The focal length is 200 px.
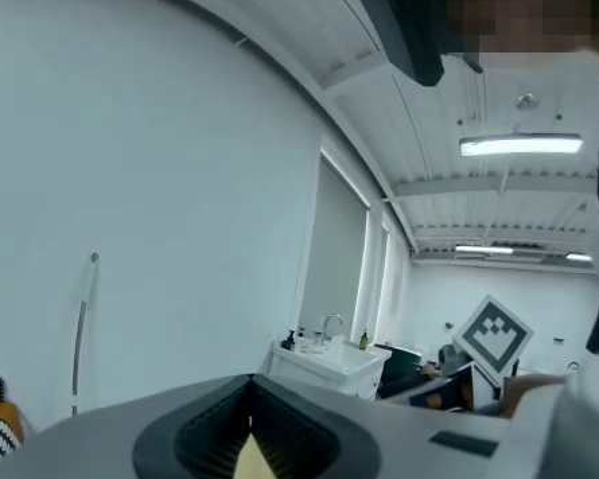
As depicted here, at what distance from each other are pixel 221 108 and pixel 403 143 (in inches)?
80.37

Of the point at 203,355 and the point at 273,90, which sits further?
the point at 273,90

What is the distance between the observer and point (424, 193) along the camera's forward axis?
9.087ft

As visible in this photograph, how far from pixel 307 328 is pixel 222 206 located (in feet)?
3.879

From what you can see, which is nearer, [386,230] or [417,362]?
[417,362]

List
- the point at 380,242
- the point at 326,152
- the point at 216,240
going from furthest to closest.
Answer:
the point at 380,242, the point at 326,152, the point at 216,240

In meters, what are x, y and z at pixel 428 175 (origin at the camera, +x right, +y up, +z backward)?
(1.767, 0.902, -2.679)

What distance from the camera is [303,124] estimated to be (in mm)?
1594

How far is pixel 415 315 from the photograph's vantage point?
176.50 inches

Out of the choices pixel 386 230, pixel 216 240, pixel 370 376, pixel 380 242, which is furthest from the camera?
pixel 386 230

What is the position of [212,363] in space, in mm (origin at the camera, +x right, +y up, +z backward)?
(-411, -607, -804)

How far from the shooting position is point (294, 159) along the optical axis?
144.4 cm

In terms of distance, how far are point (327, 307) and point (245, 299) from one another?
108.4 cm

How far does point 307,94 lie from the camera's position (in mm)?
1713

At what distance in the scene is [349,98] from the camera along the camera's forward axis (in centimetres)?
179.0

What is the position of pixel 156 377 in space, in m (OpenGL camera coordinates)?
(-0.582, -0.571, -0.583)

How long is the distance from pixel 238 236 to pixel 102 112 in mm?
837

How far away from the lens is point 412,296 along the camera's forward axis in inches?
183.73

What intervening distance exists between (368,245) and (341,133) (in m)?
1.492

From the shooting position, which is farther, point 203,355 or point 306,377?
point 306,377

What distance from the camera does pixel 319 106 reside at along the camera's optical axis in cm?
186.3

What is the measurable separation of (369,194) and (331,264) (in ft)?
4.097

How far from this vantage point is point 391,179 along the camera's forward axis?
2.955 metres
